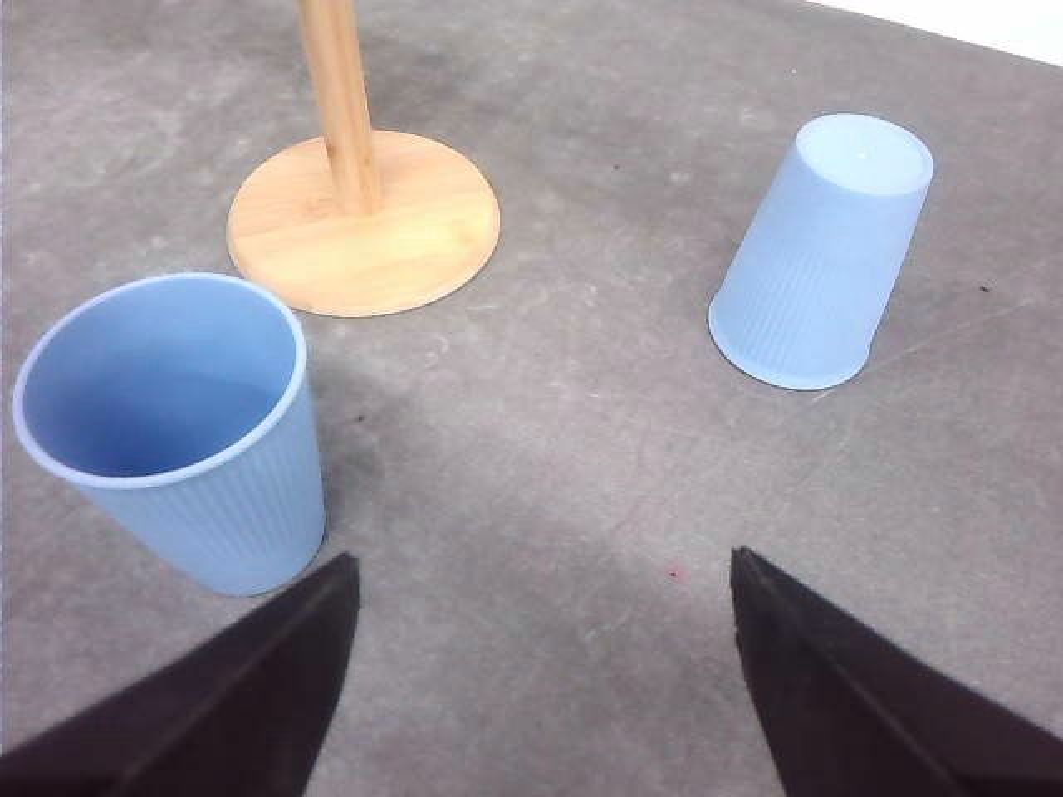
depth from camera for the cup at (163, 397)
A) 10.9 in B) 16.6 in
A
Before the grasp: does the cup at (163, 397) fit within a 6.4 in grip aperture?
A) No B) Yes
B
